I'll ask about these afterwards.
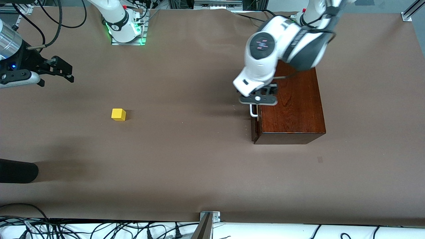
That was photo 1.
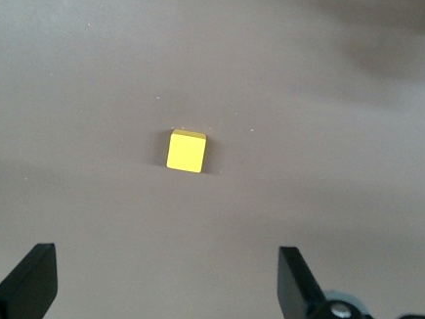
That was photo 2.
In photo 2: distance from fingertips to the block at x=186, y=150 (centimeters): 37.0
